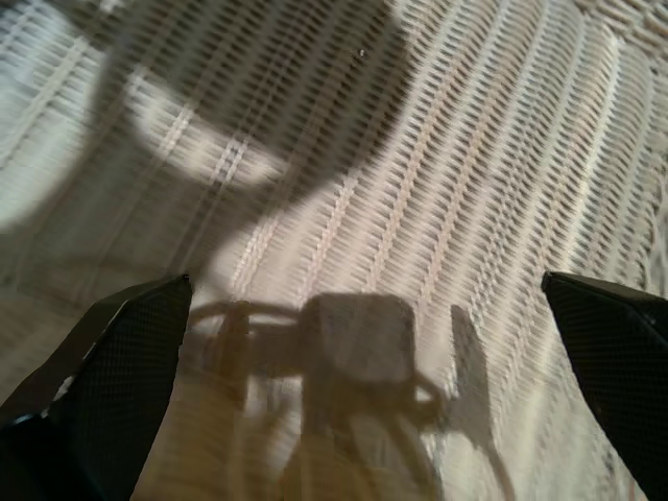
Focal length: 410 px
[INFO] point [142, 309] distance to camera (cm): 8.3
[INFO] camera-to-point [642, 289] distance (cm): 19.5
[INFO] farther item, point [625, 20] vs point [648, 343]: point [625, 20]
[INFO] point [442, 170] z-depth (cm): 19.5
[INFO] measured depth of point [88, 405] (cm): 6.4
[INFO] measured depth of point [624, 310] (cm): 7.6
